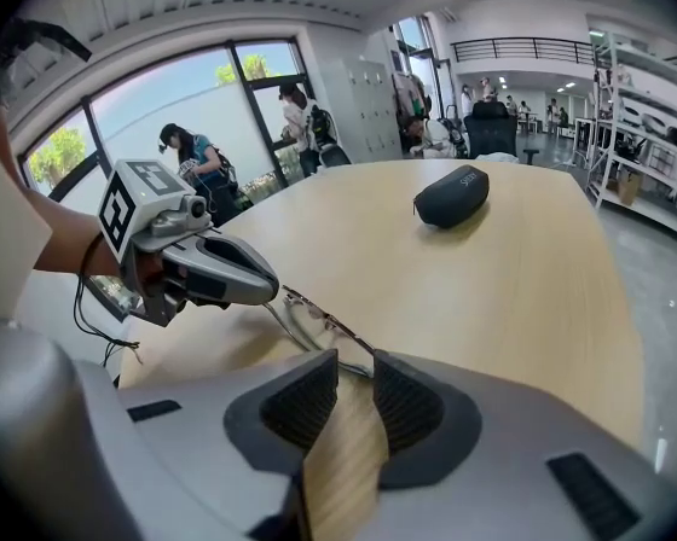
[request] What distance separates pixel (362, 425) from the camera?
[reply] Roughly 10.3cm.
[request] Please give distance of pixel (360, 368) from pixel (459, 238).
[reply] Roughly 19.5cm.
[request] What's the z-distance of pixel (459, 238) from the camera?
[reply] Roughly 20.4cm.
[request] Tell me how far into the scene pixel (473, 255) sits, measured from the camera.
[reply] Roughly 17.7cm.
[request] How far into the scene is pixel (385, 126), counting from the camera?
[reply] Roughly 213.1cm.
